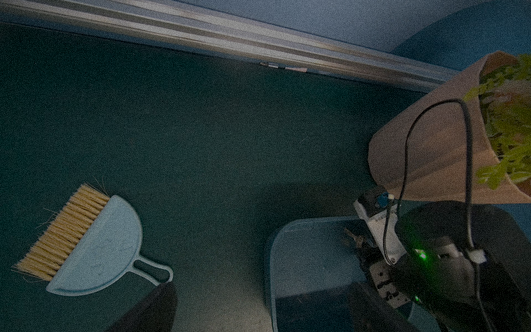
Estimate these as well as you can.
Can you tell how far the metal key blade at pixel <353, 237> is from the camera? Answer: 34.1 cm
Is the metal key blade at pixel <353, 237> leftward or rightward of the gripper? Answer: right
